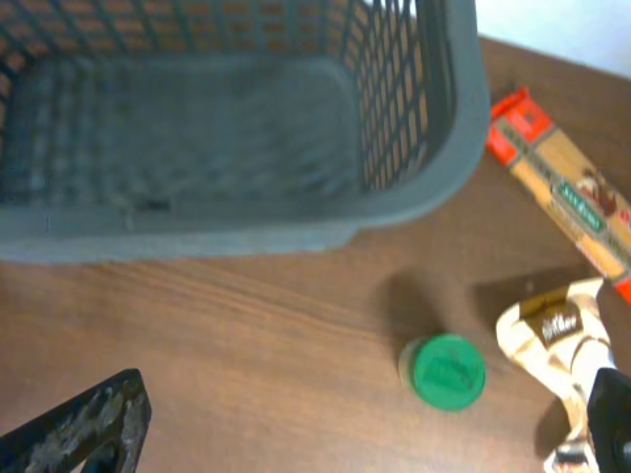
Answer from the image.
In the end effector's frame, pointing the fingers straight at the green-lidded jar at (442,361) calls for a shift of 6.1 centimeters to the right and 18.9 centimeters down.
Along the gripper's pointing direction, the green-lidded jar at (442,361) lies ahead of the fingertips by 22.7 centimeters.
